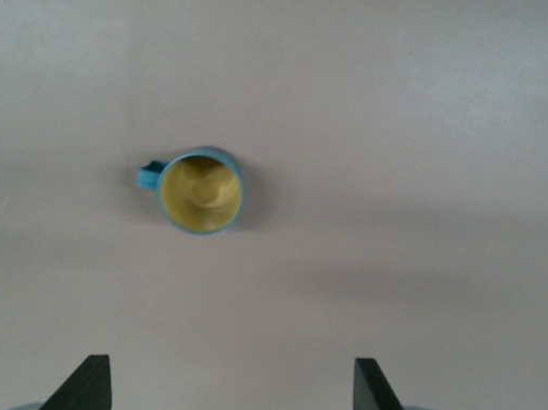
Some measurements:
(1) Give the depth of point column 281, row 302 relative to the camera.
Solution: Roughly 54 centimeters.
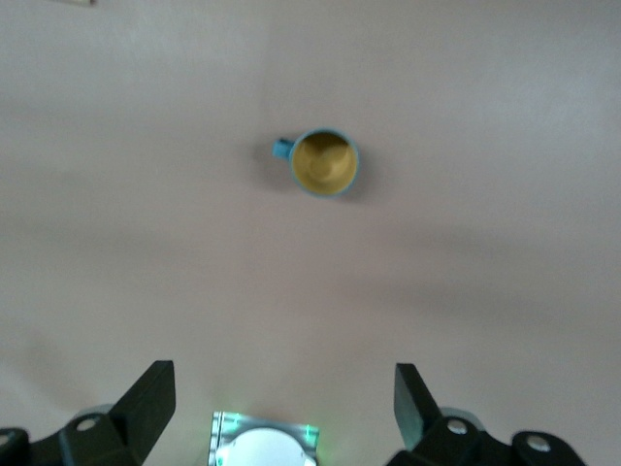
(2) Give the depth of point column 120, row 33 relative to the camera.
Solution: Roughly 50 centimeters.
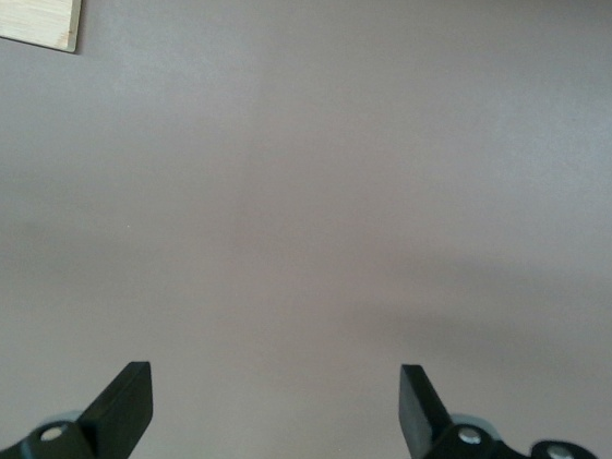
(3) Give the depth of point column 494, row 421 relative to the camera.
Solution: Roughly 60 centimeters.
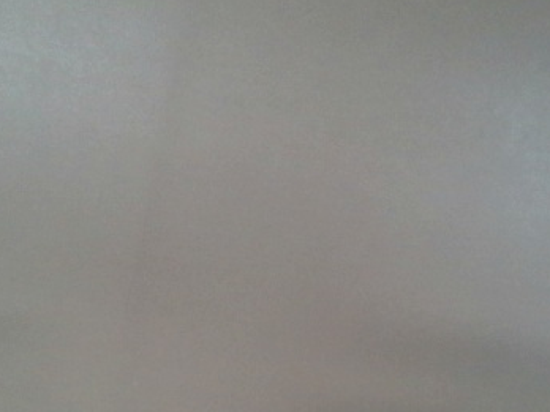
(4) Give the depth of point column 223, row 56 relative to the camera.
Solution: Roughly 53 centimeters.
